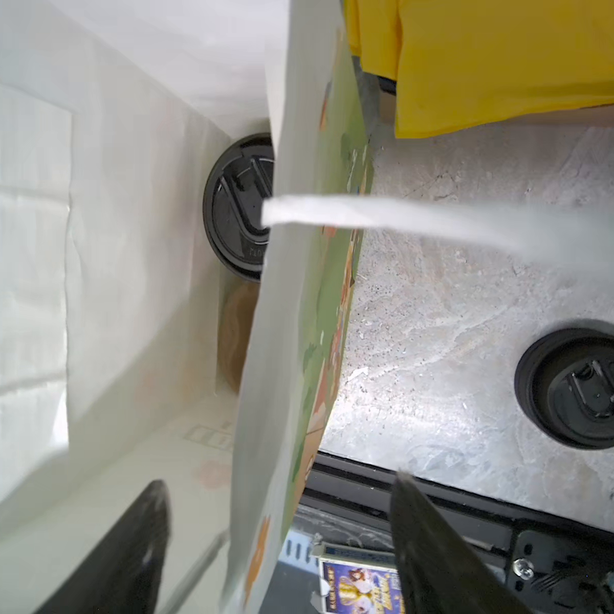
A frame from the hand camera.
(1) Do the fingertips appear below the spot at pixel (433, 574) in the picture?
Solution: no
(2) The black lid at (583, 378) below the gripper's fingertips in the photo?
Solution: no
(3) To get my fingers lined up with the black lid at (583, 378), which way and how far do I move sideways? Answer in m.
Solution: 0.234 right
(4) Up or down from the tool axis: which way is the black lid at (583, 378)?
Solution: down
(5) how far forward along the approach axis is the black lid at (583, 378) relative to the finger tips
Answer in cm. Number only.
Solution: 14.7
